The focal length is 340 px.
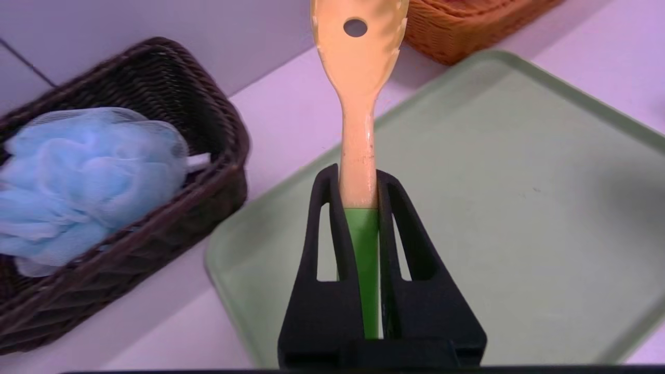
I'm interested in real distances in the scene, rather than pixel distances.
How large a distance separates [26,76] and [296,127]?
0.246 meters

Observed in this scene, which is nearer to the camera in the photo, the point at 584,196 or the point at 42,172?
the point at 42,172

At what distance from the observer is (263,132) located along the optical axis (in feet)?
1.259

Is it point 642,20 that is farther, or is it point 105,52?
point 642,20

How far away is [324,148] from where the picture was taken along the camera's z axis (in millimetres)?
355

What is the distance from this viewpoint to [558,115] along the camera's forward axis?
1.047ft

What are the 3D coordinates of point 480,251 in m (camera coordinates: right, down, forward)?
(0.119, 0.050, 0.268)

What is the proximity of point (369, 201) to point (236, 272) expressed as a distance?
0.226 m

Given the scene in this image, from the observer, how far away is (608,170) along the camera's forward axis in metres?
0.282

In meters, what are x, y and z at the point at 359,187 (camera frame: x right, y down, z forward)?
(0.009, 0.000, 0.106)

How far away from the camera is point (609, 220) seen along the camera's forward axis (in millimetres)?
262

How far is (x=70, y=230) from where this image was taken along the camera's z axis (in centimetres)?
23.7

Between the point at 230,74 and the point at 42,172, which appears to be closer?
the point at 42,172

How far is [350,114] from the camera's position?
0.362 ft

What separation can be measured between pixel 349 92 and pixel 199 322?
0.835ft

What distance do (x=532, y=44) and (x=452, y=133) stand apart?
15.9 cm

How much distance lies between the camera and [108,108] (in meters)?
0.278
